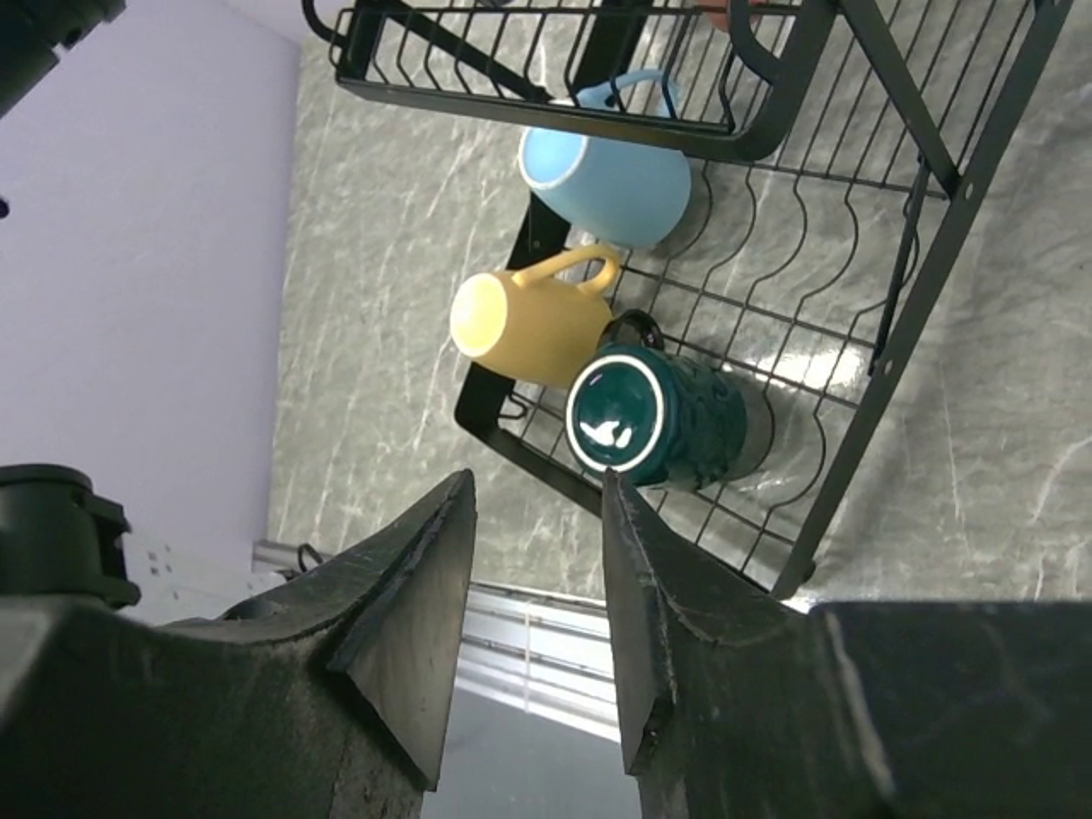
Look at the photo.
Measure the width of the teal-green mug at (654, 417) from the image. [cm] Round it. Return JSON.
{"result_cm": 8}
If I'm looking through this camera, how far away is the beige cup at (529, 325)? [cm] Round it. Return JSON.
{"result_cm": 45}
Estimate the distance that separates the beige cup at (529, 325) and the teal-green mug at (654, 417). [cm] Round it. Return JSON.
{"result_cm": 12}
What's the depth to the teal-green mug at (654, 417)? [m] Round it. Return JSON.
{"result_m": 0.37}
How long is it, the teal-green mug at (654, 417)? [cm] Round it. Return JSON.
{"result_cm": 14}
